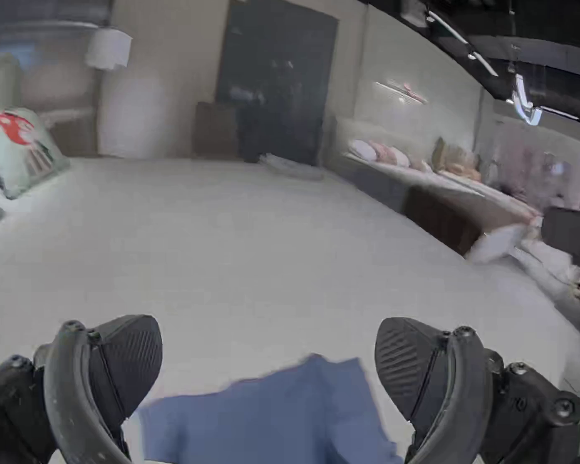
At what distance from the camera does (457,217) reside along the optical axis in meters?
1.43

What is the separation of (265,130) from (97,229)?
8.532 ft

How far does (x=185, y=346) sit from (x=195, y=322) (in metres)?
0.04

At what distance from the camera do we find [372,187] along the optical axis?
91.72 inches

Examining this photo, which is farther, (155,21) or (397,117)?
(397,117)

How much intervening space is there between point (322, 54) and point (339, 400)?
3.33 metres

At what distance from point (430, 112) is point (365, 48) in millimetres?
1776

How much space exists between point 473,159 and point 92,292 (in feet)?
21.71

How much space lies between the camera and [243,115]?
2517mm

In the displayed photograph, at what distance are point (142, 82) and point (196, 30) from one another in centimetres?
83.9

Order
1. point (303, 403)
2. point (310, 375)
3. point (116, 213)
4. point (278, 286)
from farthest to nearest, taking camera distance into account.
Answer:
point (116, 213) → point (278, 286) → point (310, 375) → point (303, 403)

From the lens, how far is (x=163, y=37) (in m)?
1.71

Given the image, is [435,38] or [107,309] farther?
[435,38]

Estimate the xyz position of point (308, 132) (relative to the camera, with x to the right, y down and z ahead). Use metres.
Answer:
(0.264, -1.304, 2.916)

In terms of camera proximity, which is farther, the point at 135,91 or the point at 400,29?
the point at 400,29

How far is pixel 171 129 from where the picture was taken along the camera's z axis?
7.336ft

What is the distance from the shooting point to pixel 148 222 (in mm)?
501

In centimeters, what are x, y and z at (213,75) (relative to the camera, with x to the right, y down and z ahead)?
(-83.7, -174.4, 215.2)

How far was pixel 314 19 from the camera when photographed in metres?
2.17

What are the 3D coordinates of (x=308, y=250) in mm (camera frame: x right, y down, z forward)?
(42, 43, 536)

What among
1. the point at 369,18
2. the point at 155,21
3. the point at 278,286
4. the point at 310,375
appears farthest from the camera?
the point at 369,18

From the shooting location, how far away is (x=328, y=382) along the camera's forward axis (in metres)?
0.25

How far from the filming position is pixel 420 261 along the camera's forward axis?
0.58m
